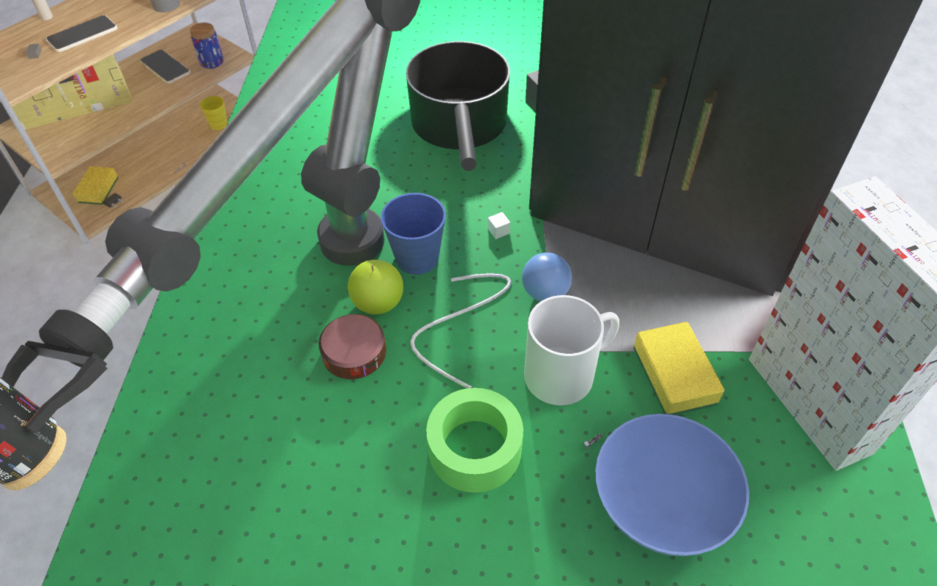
(1) Which is at less depth: the pot at (458, 83) or the bowl at (672, 485)?
Solution: bowl
(2) Measure the straight-line distance from the point at (11, 9) to the sponge at (678, 368). (in cm) Digits only.
Solution: 285.6
(3) Let me know the depth of the sponge at (678, 368). (in cm) Digits only.
Solution: 95.1
